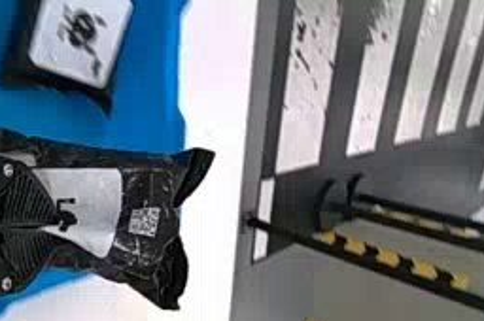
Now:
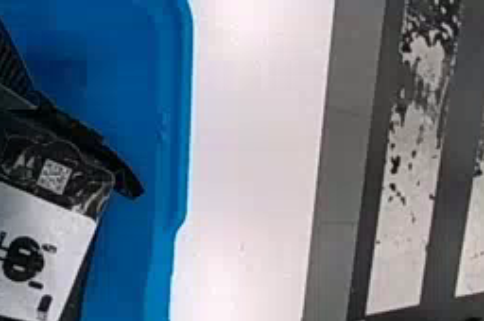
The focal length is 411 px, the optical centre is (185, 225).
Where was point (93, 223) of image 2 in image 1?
[128, 4]
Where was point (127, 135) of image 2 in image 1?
out of view
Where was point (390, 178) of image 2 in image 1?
[296, 44]
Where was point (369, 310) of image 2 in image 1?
[278, 169]
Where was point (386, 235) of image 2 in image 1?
[292, 100]
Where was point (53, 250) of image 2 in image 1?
[106, 18]
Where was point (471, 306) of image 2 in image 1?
[358, 164]
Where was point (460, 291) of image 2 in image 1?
[350, 151]
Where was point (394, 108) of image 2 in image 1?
out of view
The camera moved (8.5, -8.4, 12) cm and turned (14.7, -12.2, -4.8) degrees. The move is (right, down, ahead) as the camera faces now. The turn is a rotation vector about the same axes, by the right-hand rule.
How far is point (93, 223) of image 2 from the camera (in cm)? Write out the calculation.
Match in image 1: (128, 4)
Lens distortion: small
With the camera's turn undone = (128, 4) rotated by (-14.7, 12.2, 4.8) degrees = (230, 126)
Parallax in x = 230 - 93 = 137 px
Pixels from centre = 230 - 185 = 45 px
Depth = (focal length × move right - pixels from centre × move ahead) / parallax = (411 × 8.5 - 45 × 12) / 137 = (3493.5 - 540) / 137 = 2953.5 / 137 = 21.6 cm
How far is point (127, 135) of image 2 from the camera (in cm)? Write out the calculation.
Match in image 1: out of view, so can't triangulate
Estimated depth ≈ 22.0 cm
